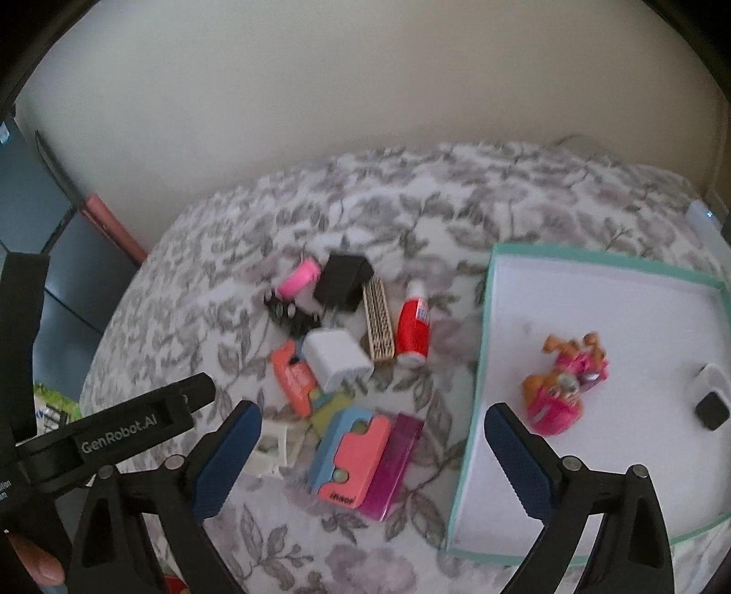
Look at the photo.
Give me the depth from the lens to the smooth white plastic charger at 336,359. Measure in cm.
20.0 cm.

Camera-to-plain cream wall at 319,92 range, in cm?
38.0 cm.

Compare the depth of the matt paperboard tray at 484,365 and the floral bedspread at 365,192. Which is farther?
The floral bedspread.

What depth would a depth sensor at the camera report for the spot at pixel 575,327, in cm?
18.2 cm.

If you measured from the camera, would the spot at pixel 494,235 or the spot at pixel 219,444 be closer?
The spot at pixel 219,444.

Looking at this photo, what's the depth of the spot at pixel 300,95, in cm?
39.1 cm.

